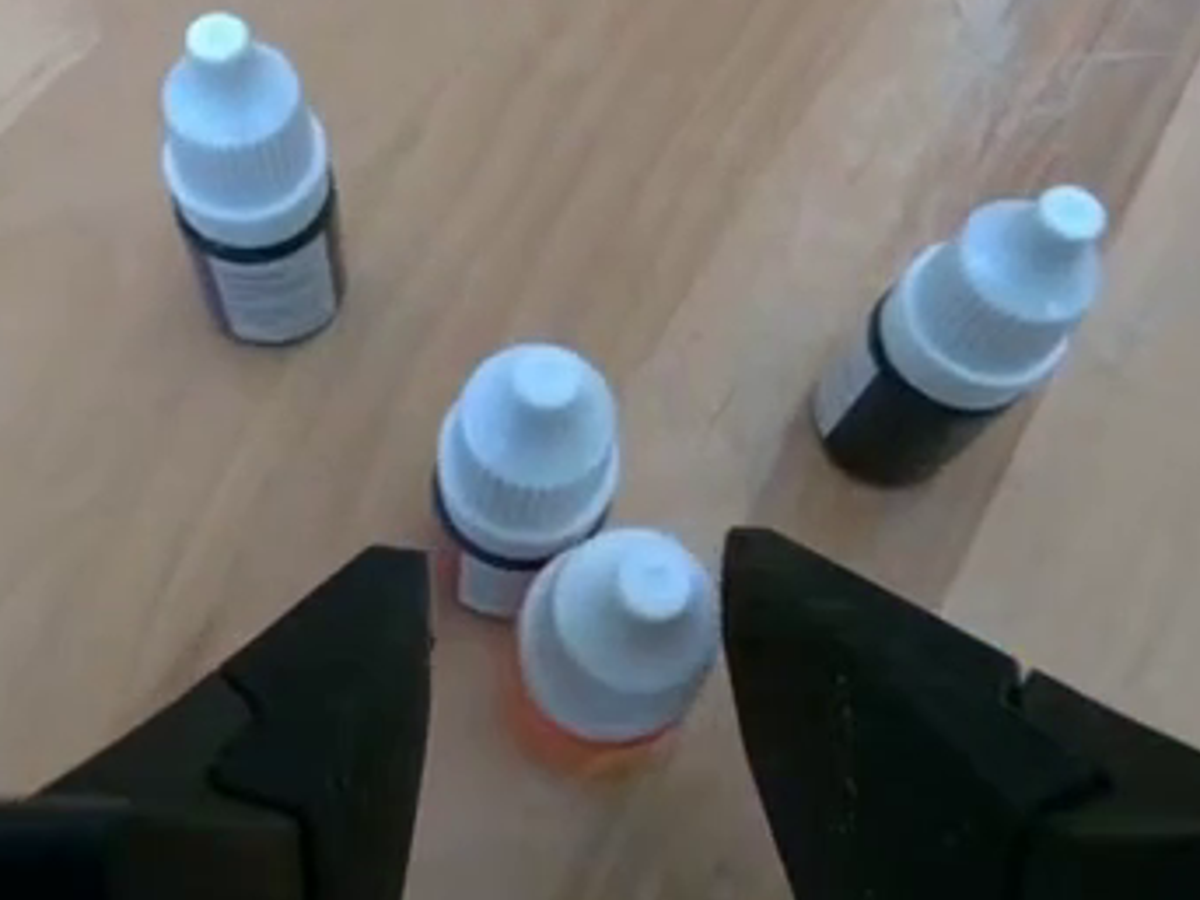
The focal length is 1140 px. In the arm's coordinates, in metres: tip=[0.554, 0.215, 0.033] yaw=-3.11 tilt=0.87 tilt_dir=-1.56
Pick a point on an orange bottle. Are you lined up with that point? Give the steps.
Orange bottle: pixel (610, 642)
Spot straight below the gripper: (582, 568)
Offset right in the picture ≈ 0.001 m
Offset up in the picture ≈ -0.009 m
Picture right, in the arm's axes = (cos(yaw), sin(yaw)) = (cos(-3.11), sin(-3.11)) = (-1.000, -0.032)
Picture up, in the arm's axes = (-sin(yaw), cos(yaw)) = (0.032, -1.000)
Move = offset right × picture right + offset up × picture up = 0.001 × (-1.000, -0.032) + (-0.009) × (0.032, -1.000) = (-0.001, 0.009) m
Goal = tip + move = (0.554, 0.215) + (-0.001, 0.009) = (0.553, 0.224) m
Distance to move = √((-0.001)² + 0.009²) = 0.009 m
Lined up (within 0.02 m)? 0.009 < 0.02, so yes
